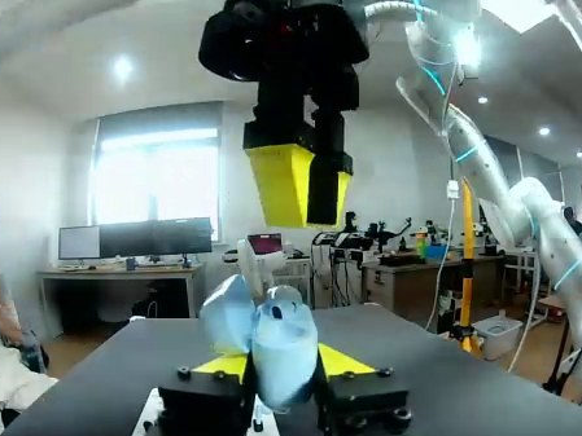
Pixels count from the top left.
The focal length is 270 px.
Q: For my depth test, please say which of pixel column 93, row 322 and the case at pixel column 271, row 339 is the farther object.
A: My answer is pixel column 93, row 322.
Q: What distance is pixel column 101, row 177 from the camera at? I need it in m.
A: About 2.584 m from the camera.
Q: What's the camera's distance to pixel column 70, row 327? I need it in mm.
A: Close to 2058 mm.
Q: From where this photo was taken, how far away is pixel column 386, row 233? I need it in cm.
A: 188.6 cm.
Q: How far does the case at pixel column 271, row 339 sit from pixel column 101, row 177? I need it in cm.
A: Roughly 334.6 cm.
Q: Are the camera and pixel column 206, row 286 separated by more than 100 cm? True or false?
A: true
